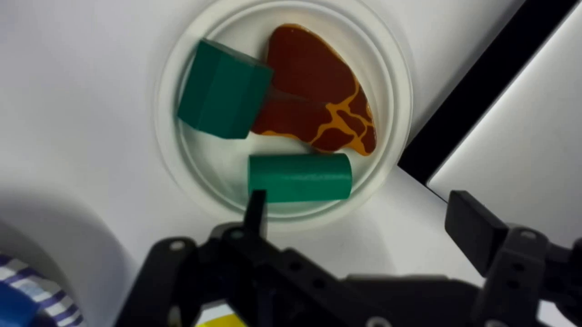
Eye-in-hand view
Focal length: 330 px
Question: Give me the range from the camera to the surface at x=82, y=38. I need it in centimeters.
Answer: 17.2

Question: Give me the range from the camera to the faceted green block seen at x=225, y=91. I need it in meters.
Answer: 0.167

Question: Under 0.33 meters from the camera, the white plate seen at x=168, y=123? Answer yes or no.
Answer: Yes.

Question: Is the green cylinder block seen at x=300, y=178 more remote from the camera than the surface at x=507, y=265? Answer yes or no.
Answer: Yes.

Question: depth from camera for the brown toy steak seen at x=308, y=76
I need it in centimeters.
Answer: 19.6

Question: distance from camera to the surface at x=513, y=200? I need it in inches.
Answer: 8.7

